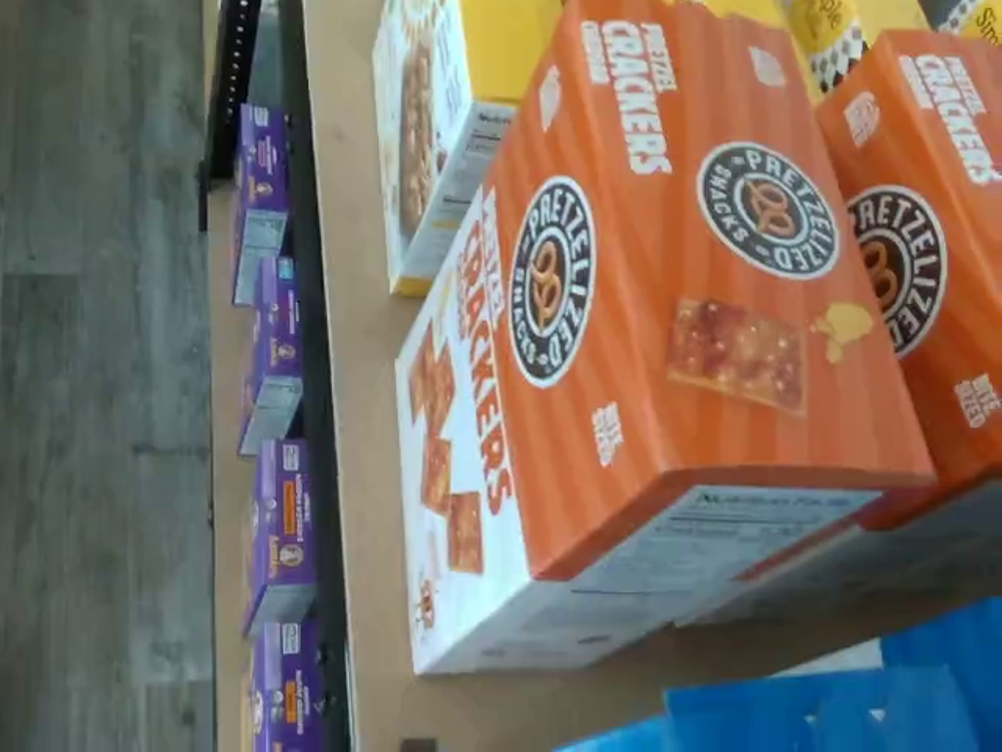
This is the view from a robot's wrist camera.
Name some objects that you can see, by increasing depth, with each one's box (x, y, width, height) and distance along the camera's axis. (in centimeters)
1. orange cracker box: [396, 0, 537, 674], 20.6 cm
2. orange cracker box: [715, 31, 287, 588], 28.7 cm
3. yellow and white box: [373, 0, 189, 296], 35.9 cm
4. purple box: [244, 620, 80, 132], 77.5 cm
5. purple box: [244, 440, 72, 196], 82.3 cm
6. purple box: [240, 257, 62, 199], 92.7 cm
7. purple box: [233, 105, 57, 201], 97.9 cm

